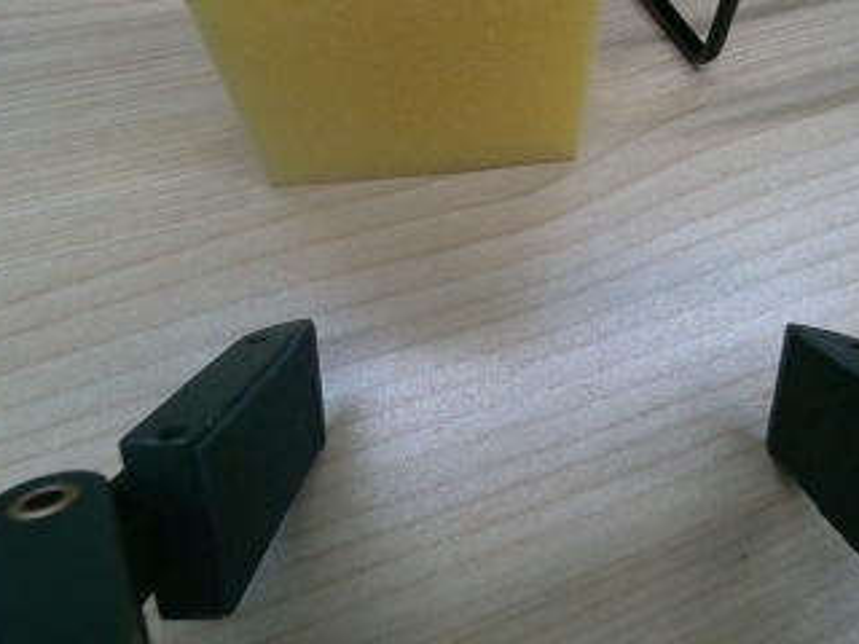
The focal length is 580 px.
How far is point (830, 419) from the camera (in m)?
0.08
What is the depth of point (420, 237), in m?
0.12
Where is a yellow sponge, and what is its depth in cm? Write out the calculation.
Pixel: (385, 87)
Opposite edges: (232, 92), (583, 92)
Size in the image = 583 − 232 = 351 px
True size ≈ 6.7 cm
Distance from the camera = focal length × true size ÷ size in the image = 580 × 6.7 ÷ 351 = 11.1 cm
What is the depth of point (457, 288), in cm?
11.8
